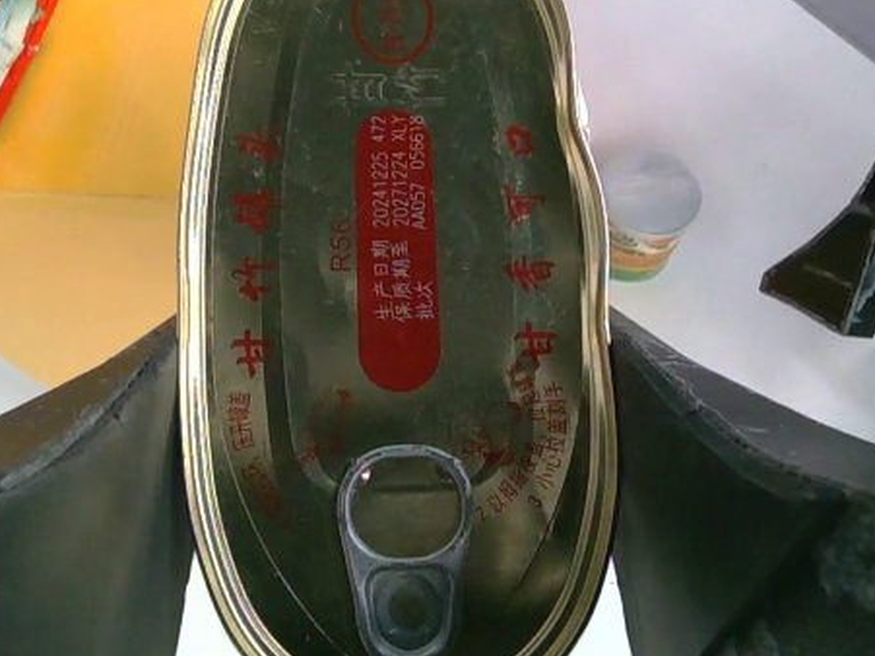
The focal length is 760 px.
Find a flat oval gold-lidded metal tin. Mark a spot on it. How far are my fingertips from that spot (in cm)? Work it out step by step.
Where the fingertips would meet: pixel (402, 320), depth ≈ 14.9 cm
Flat oval gold-lidded metal tin: pixel (398, 245), depth ≈ 12.8 cm
Ahead = object depth − fingertip depth = 12.8 − 14.9 = -2.1 cm
Right of the fingertips ≈ 0.0 cm
Down from the fingertips ≈ -1.5 cm
Straight-line distance = √(ahead² + right² + down²) = √((-2.1)² + 0.0² + (-1.5)²) = 2.6 cm
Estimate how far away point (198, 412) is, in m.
0.117
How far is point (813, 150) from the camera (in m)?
0.672
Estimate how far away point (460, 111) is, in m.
0.136
